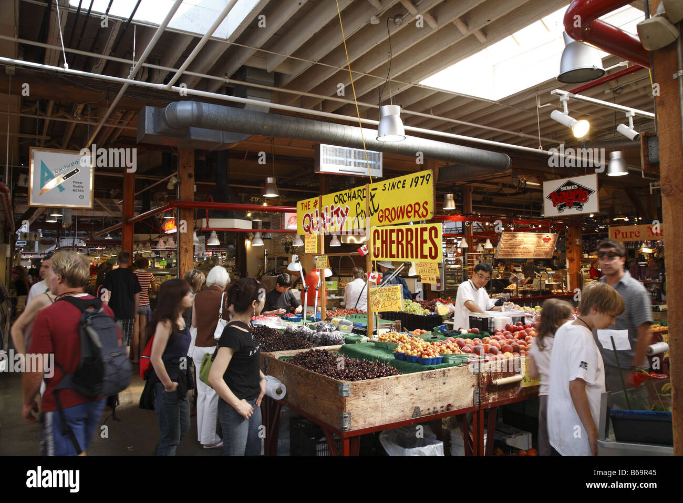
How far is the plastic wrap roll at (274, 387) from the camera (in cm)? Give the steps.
Edges: (275, 377), (275, 399)
True size ~ 20.0 cm
Size in the image = 399 - 377 = 22 px
Focal length ~ 450 px
Distance = focal length * true size / size in the image = 450 * 20.0 / 22 = 409.1 cm
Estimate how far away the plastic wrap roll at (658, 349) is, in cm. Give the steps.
Edges: (647, 351), (668, 345)
True size ~ 23.5 cm
Size in the image = sqrt((668 - 647)**2 + (351 - 345)**2) = 22 px
Distance = focal length * true size / size in the image = 450 * 23.5 / 22 = 480.7 cm
